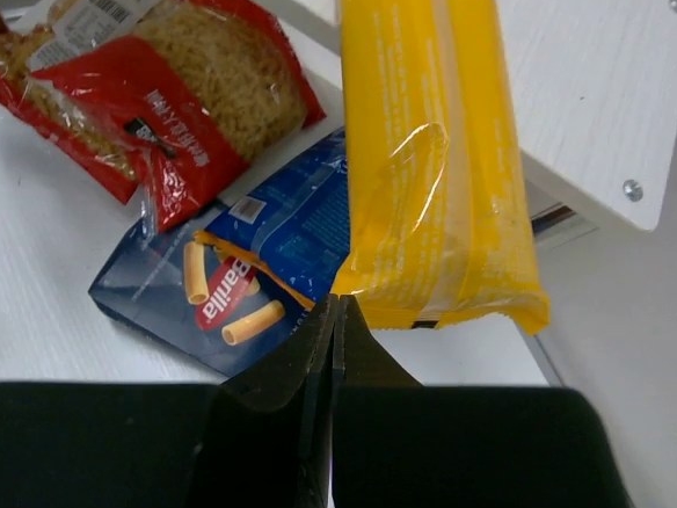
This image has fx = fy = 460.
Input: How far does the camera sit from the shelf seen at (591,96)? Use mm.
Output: 236 millimeters
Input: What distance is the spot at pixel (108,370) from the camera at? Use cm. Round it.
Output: 45 centimeters
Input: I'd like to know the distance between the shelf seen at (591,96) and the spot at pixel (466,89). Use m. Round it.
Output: 0.11 meters
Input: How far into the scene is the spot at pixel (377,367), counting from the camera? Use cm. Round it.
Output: 9 centimeters
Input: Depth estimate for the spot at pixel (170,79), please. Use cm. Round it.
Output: 39 centimeters
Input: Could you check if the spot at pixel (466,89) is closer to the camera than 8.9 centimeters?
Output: No
